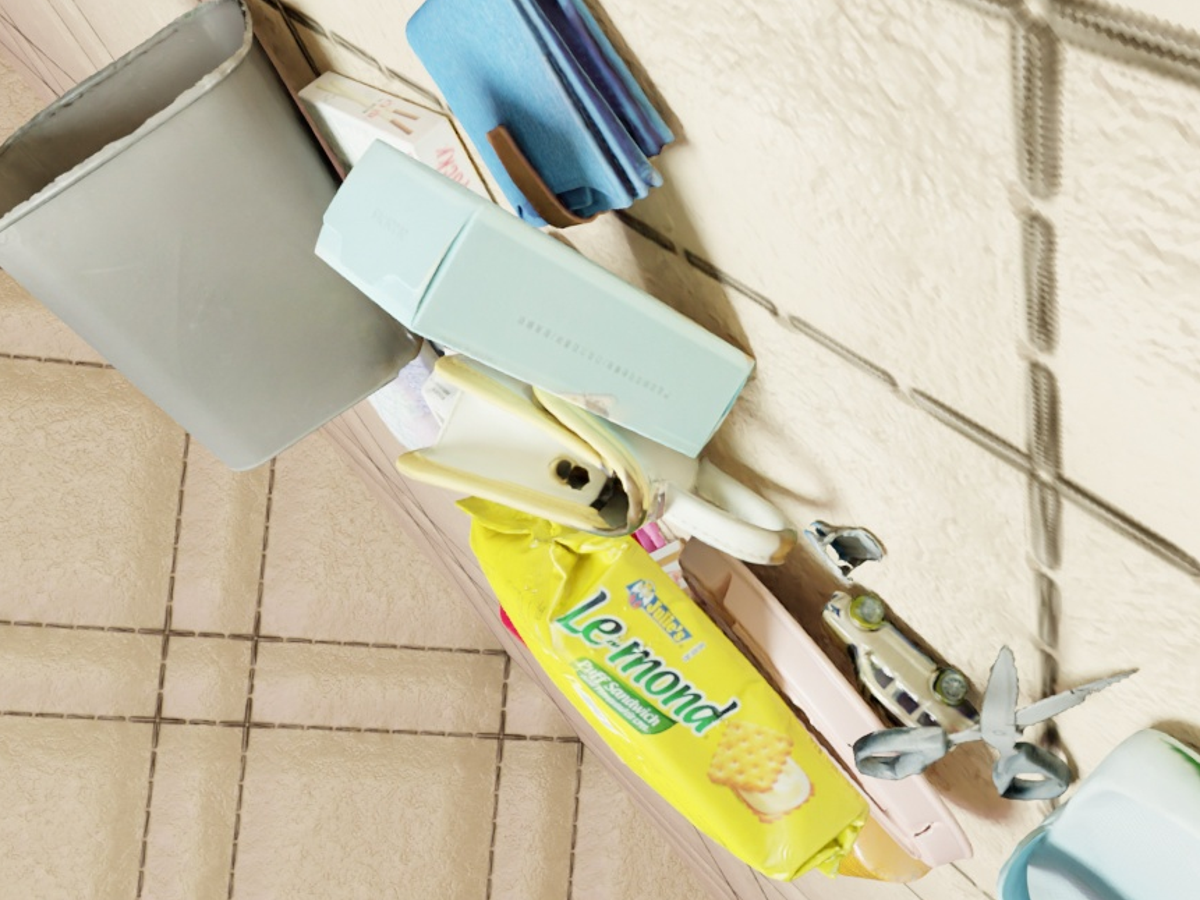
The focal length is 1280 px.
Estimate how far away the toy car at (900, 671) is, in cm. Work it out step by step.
Edges: (827, 601), (968, 729)
True size ≈ 9.1 cm
Apparent size = √((968 − 827)² + (729 − 601)²) = 190 px
Depth = focal length × true size / apparent size = 1280 × 9.1 / 190 = 61.3 cm
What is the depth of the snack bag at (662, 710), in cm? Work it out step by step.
Edges: (482, 499), (832, 875)
True size ≈ 27.1 cm
Apparent size = √((832 − 482)² + (875 − 499)²) = 514 px
Depth = focal length × true size / apparent size = 1280 × 27.1 / 514 = 67.5 cm
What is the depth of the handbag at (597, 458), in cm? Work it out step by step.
Edges: (428, 402), (796, 544)
True size ≈ 18.7 cm
Apparent size = √((796 − 428)² + (544 − 402)²) = 394 px
Depth = focal length × true size / apparent size = 1280 × 18.7 / 394 = 60.8 cm
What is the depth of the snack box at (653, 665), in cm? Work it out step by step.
Edges: (621, 579), (734, 714)
True size ≈ 11.3 cm
Apparent size = √((734 − 621)² + (714 − 579)²) = 176 px
Depth = focal length × true size / apparent size = 1280 × 11.3 / 176 = 82.2 cm
